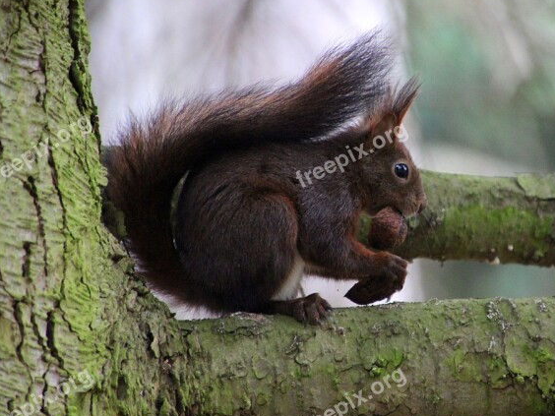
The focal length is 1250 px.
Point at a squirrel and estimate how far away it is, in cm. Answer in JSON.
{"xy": [272, 186], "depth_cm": 96.2}
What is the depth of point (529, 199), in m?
1.089
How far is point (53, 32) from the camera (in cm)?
77.8
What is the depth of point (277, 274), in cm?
92.8
